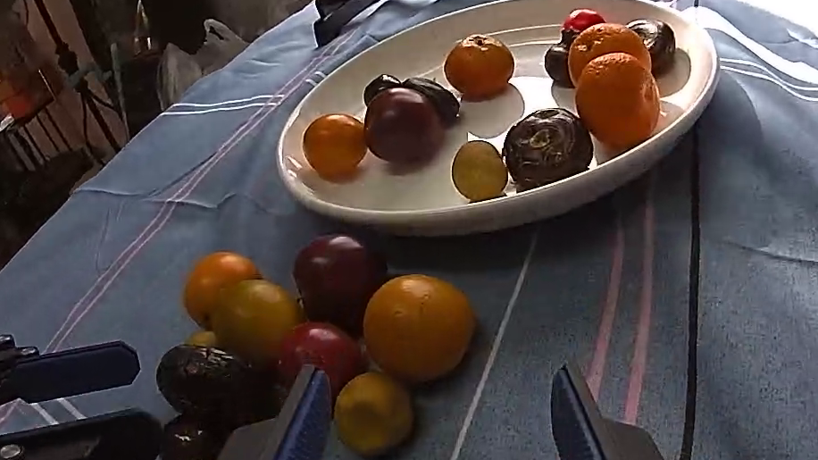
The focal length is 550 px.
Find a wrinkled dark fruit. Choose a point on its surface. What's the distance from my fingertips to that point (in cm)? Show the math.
Where the fingertips would meet: at (447, 390), depth ≈ 12.9 cm
Wrinkled dark fruit: at (546, 149), depth ≈ 24.0 cm
Forward = object depth - fingertip depth = 24.0 - 12.9 = 11.1 cm
Right of the fingertips ≈ 4.5 cm
Down from the fingertips ≈ -7.6 cm
Distance = √(forward² + right² + down²) = √(11.1² + 4.5² + (-7.6)²) = 14.2 cm
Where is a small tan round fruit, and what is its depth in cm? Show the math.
Location: (372, 406)
Edges: (365, 372), (380, 455)
Size in the image = √((380 - 365)² + (455 - 372)²) = 84 px
Physical size ≈ 2.8 cm
Depth = focal length · physical size / size in the image = 550 · 2.8 / 84 = 18.3 cm
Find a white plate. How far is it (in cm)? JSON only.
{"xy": [526, 20], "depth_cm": 38.4}
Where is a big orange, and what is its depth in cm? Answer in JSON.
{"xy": [620, 108], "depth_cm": 23.6}
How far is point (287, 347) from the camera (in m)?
0.19
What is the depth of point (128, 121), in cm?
171.2
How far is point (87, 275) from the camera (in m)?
0.34
